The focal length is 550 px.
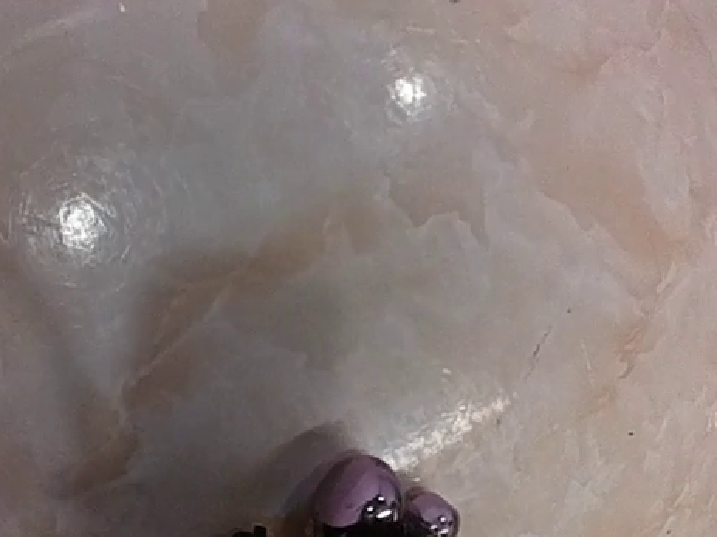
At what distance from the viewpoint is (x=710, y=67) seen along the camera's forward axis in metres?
0.156

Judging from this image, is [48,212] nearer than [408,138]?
Yes

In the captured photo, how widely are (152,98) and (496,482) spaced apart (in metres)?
0.107

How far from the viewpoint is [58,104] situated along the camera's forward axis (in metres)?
0.085

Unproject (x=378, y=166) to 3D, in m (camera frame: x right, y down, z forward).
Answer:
(0.004, -0.020, 0.107)

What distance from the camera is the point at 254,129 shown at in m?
0.098

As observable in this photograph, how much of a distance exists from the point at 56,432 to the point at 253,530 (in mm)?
41

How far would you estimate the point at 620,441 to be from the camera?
12.9 centimetres

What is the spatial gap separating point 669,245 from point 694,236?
0.014m

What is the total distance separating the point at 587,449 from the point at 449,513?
4.5 cm

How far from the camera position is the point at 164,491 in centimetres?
8.9

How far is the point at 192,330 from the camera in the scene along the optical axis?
93 millimetres

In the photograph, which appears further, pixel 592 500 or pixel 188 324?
pixel 592 500

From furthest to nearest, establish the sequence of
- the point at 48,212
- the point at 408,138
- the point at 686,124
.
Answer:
the point at 686,124 > the point at 408,138 > the point at 48,212

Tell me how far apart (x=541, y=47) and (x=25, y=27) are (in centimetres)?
11.7

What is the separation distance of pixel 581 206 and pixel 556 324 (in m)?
0.030

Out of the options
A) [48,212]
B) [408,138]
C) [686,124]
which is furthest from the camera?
[686,124]

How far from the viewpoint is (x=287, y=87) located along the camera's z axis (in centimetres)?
10.1

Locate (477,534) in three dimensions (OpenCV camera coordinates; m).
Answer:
(0.028, 0.060, 0.112)

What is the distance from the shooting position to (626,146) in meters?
0.134

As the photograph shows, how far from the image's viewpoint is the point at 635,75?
138 millimetres

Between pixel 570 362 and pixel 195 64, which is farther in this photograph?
pixel 570 362

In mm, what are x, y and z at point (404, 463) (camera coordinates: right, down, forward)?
(10, 39, 106)
